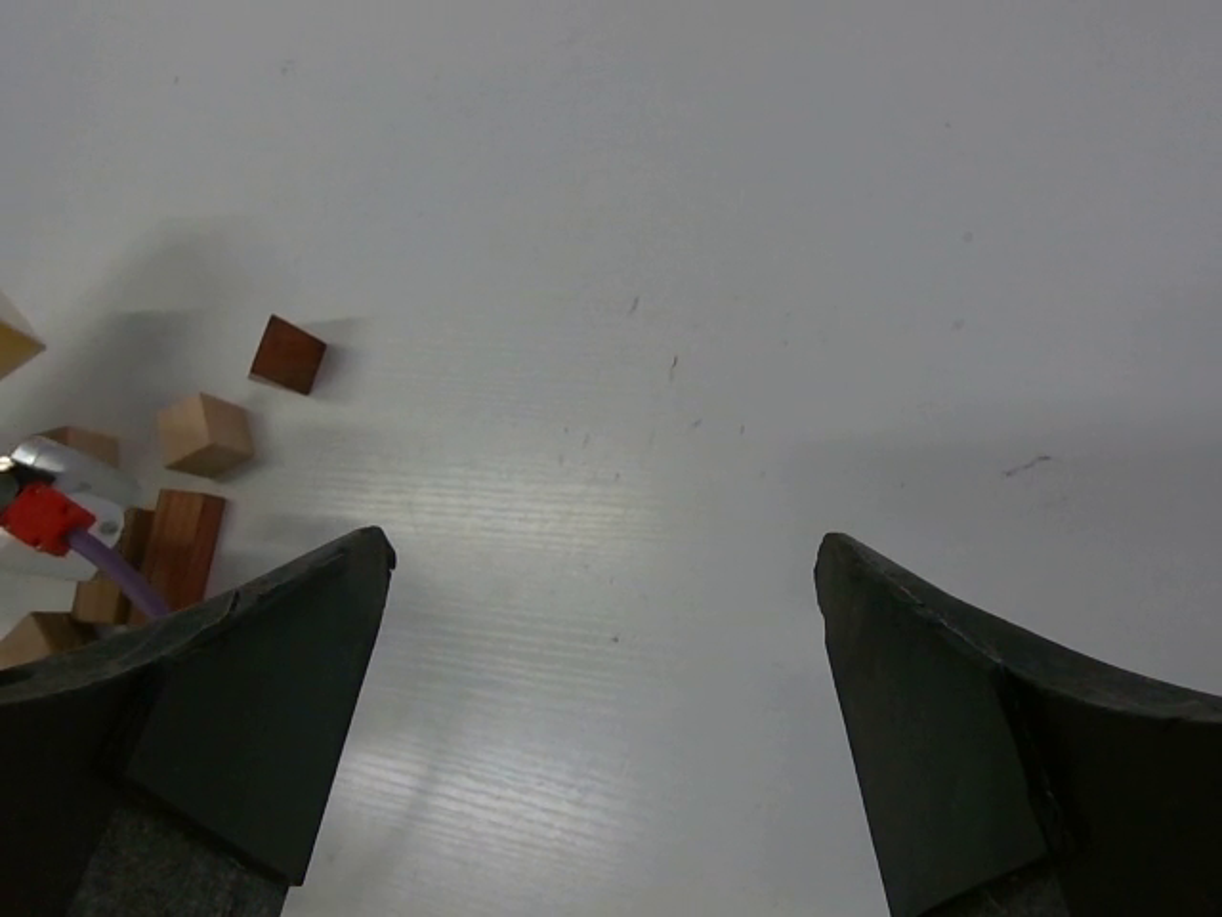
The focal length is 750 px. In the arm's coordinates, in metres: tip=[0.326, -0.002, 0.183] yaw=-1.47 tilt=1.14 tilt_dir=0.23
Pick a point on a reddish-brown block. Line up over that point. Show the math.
Reddish-brown block: at (291, 354)
Going straight down, the gripper lands at: (727, 598)
Offset right in the picture ≈ -0.212 m
Offset up in the picture ≈ 0.119 m
Picture right, in the arm's axes = (cos(yaw), sin(yaw)) = (cos(-1.47), sin(-1.47)) = (0.101, -0.995)
Picture up, in the arm's axes = (-sin(yaw), cos(yaw)) = (0.995, 0.101)
Move = offset right × picture right + offset up × picture up = -0.212 × (0.101, -0.995) + 0.119 × (0.995, 0.101) = (0.097, 0.223) m
Goal = tip + move = (0.326, -0.002) + (0.097, 0.223) = (0.423, 0.221) m
Length of the move = √(0.097² + 0.223²) = 0.243 m
Already lined up (within 0.02 m)? 0.243 ≥ 0.02, so no
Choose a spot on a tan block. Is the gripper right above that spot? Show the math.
Tan block: at (44, 635)
Going straight down, the gripper lands at: (727, 598)
Offset right in the picture ≈ -0.332 m
Offset up in the picture ≈ -0.019 m
Picture right, in the arm's axes = (cos(yaw), sin(yaw)) = (cos(-1.47), sin(-1.47)) = (0.101, -0.995)
Picture up, in the arm's axes = (-sin(yaw), cos(yaw)) = (0.995, 0.101)
Move = offset right × picture right + offset up × picture up = -0.332 × (0.101, -0.995) + (-0.019) × (0.995, 0.101) = (-0.052, 0.328) m
Goal = tip + move = (0.326, -0.002) + (-0.052, 0.328) = (0.274, 0.326) m
Length of the move = √((-0.052)² + 0.328²) = 0.332 m
Lined up (within 0.02 m)? 0.332 ≥ 0.02, so no
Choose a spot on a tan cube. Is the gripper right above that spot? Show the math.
Tan cube: at (205, 430)
Going straight down, the gripper lands at: (727, 598)
Offset right in the picture ≈ -0.248 m
Offset up in the picture ≈ 0.079 m
Picture right, in the arm's axes = (cos(yaw), sin(yaw)) = (cos(-1.47), sin(-1.47)) = (0.101, -0.995)
Picture up, in the arm's axes = (-sin(yaw), cos(yaw)) = (0.995, 0.101)
Move = offset right × picture right + offset up × picture up = -0.248 × (0.101, -0.995) + 0.079 × (0.995, 0.101) = (0.054, 0.255) m
Goal = tip + move = (0.326, -0.002) + (0.054, 0.255) = (0.380, 0.253) m
Length of the move = √(0.054² + 0.255²) = 0.261 m
Lined up (within 0.02 m)? 0.261 ≥ 0.02, so no
